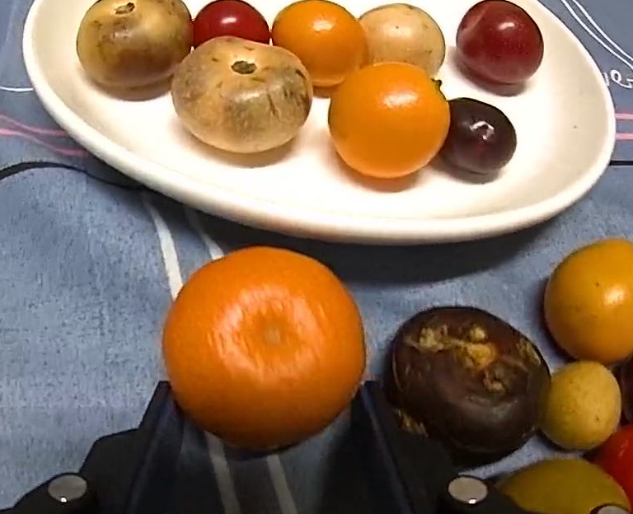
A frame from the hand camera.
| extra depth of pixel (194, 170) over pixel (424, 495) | 0.08 meters. |
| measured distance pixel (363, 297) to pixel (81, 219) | 0.09 meters. |
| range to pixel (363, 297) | 0.15 meters. |
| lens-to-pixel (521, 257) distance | 0.17 meters. |
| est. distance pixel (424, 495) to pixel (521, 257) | 0.11 meters. |
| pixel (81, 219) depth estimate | 0.14 meters. |
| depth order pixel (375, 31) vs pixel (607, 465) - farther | Pixel (375, 31). |
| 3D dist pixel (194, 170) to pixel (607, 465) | 0.15 meters. |
